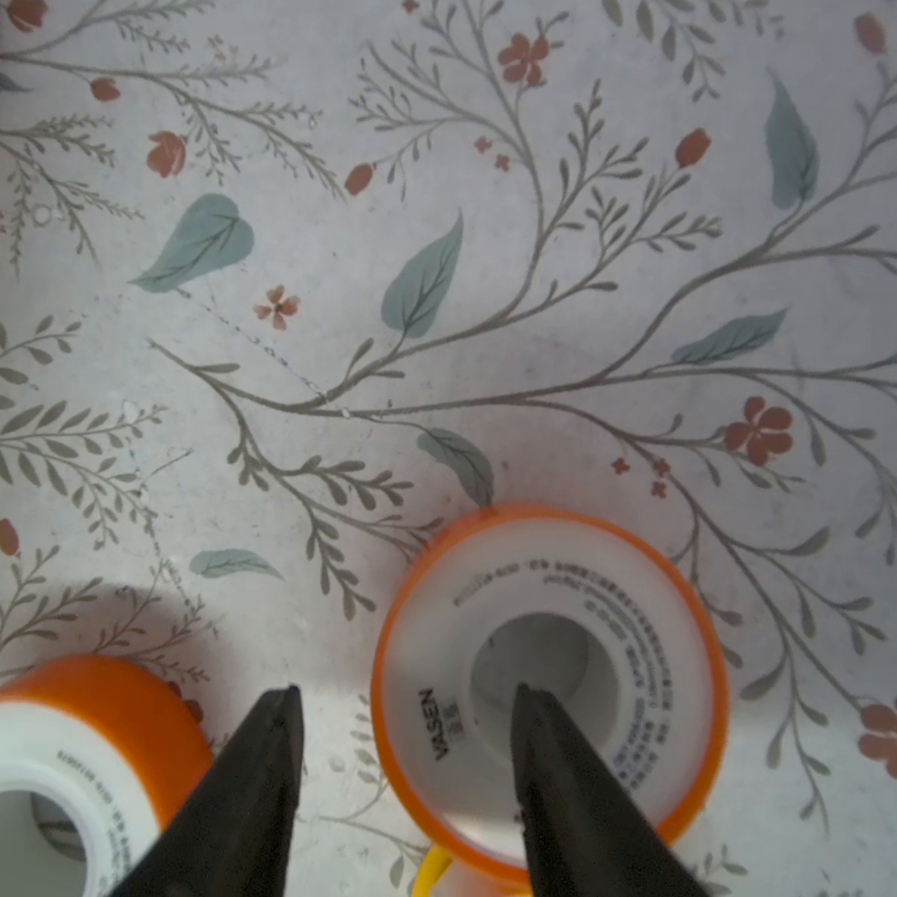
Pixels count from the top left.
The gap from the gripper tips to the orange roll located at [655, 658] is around 5 cm.
